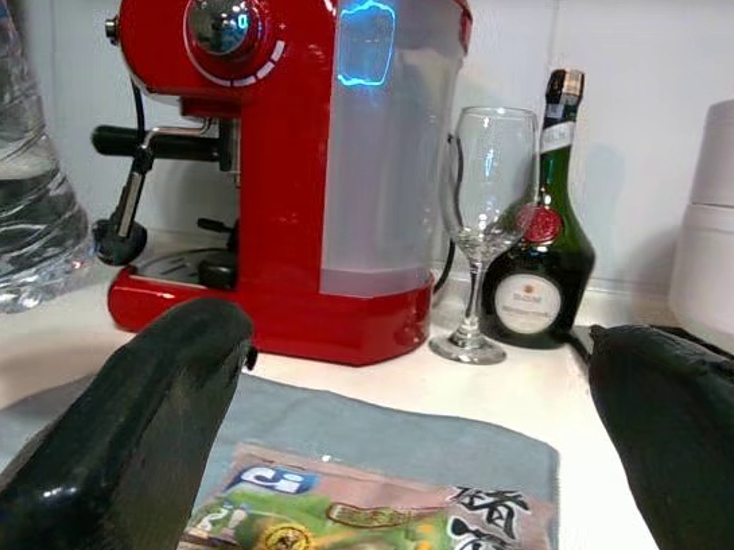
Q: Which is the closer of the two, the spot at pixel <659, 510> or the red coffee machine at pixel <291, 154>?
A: the spot at pixel <659, 510>
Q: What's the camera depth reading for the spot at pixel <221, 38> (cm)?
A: 37.5 cm
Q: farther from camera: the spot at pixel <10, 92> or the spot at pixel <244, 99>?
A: the spot at pixel <244, 99>
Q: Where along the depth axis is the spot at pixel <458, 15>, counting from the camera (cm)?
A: 40.8 cm
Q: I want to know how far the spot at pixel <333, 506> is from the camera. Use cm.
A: 18.8 cm
